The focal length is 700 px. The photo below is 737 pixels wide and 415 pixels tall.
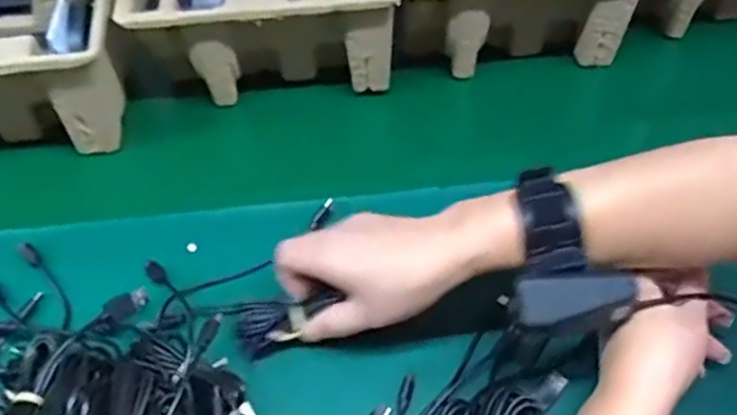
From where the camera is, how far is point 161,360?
44.8 cm

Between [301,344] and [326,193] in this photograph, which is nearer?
[301,344]

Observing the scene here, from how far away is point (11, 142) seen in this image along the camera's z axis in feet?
1.990

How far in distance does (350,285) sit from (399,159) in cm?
27.9

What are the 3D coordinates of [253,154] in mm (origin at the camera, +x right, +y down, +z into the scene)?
(-107, -50, 665)

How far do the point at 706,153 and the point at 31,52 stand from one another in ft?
1.520

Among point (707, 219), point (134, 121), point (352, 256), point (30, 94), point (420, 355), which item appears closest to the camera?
point (707, 219)

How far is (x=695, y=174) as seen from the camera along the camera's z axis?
0.381m

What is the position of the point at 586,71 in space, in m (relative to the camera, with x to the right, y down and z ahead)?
(0.210, -0.131, 0.664)

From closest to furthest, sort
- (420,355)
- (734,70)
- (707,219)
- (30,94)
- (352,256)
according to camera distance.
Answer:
(707,219) < (352,256) < (420,355) < (30,94) < (734,70)

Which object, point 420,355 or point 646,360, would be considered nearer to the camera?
point 646,360

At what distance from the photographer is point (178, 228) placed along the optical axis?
54.1 centimetres

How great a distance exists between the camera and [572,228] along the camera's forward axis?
39.3 centimetres

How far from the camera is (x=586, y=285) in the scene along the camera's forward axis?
0.387 metres

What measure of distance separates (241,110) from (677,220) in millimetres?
396

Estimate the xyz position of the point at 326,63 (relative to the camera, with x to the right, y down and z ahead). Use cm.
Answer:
(-3.8, -13.2, 64.0)

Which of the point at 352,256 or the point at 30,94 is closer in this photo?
the point at 352,256

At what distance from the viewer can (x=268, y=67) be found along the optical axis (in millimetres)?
654

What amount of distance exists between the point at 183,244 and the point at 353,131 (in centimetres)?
20.8

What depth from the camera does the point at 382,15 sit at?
1.856 ft

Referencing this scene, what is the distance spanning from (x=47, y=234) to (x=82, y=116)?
0.099 meters

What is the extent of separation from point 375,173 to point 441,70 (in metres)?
0.120

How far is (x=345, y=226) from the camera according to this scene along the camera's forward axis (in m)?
0.451
